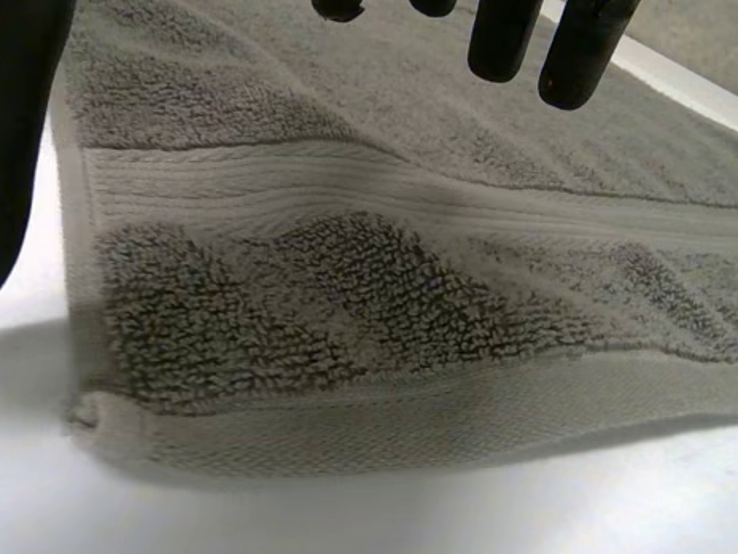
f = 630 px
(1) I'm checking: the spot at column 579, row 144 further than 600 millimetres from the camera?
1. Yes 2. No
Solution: 2. No
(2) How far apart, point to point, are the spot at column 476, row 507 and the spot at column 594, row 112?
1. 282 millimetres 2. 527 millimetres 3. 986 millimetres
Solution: 1. 282 millimetres
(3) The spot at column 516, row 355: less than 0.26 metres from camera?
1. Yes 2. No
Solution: 1. Yes
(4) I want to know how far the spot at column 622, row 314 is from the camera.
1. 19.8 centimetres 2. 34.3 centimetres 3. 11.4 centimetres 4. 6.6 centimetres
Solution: 1. 19.8 centimetres
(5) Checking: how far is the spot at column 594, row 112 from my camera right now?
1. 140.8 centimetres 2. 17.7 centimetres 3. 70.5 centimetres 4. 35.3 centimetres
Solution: 4. 35.3 centimetres
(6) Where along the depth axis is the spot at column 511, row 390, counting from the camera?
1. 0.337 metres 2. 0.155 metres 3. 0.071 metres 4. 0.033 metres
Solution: 2. 0.155 metres
